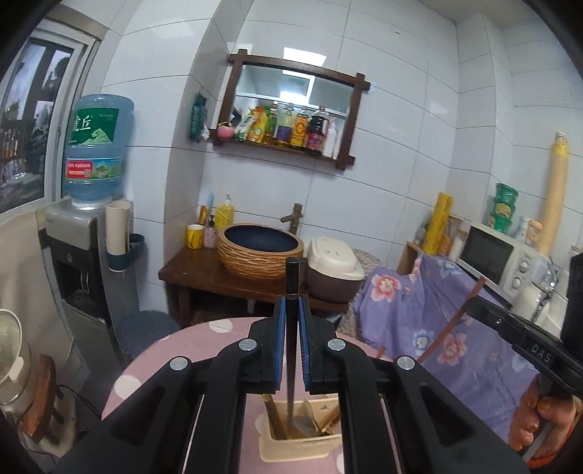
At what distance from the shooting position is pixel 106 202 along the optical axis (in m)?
0.596

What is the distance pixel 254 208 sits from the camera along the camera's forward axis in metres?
1.183

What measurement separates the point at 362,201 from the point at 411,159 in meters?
0.416

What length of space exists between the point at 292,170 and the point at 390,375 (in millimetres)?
1149

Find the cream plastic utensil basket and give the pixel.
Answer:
[299,443]

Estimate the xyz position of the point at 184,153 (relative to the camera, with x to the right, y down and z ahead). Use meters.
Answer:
(-0.458, -0.386, 0.811)

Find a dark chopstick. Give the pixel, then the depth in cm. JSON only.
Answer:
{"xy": [292, 328], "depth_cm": 11.6}

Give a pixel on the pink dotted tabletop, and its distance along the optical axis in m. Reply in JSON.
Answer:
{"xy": [226, 330], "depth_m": 0.588}

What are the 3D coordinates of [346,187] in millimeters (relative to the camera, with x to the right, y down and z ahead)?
(296, -315, 1175)

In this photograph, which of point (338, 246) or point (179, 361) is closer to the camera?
point (179, 361)

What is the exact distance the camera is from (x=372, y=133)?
107.4 cm

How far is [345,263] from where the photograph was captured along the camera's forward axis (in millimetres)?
787

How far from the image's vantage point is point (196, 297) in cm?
95.3

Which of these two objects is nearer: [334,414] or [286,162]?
[334,414]

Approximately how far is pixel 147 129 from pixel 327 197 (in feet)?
3.107

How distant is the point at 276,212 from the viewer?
1.198 meters

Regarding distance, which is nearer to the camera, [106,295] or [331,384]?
[331,384]

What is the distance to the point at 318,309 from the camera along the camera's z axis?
873mm

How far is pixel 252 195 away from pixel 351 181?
544 mm

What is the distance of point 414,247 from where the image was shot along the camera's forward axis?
1210 mm
